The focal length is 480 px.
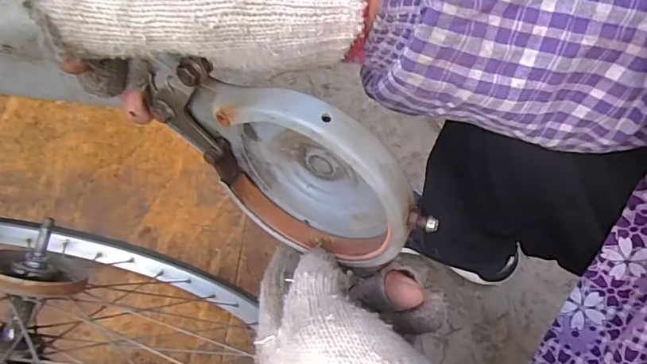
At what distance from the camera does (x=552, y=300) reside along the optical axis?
0.744m

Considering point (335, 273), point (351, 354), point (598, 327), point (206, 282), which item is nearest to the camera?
point (351, 354)

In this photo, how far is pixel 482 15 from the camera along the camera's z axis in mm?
205

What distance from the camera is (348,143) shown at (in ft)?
0.642

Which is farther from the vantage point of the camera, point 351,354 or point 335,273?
point 335,273

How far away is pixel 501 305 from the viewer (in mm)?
737

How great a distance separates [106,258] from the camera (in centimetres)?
68.2

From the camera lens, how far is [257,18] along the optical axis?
0.186 meters

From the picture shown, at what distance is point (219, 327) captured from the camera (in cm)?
68.7

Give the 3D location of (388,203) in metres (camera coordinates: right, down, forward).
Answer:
(0.028, 0.009, 0.207)

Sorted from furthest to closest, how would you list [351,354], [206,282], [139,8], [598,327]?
1. [206,282]
2. [598,327]
3. [351,354]
4. [139,8]

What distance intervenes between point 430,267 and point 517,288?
0.136 metres

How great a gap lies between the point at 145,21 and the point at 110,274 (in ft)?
2.030

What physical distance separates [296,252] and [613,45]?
0.189 meters

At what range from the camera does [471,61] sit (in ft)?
0.703

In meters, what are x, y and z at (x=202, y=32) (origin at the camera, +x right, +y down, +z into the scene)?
(-0.046, -0.057, 0.184)

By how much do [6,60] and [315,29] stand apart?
910 millimetres

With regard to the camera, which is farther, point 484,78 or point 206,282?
point 206,282

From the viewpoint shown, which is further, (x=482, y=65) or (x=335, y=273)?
(x=335, y=273)

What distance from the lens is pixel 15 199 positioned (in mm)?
752

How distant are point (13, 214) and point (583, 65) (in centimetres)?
79.7

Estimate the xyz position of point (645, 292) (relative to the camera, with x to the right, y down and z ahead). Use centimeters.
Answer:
(22.8, 7.8, 34.3)

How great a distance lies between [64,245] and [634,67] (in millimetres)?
690
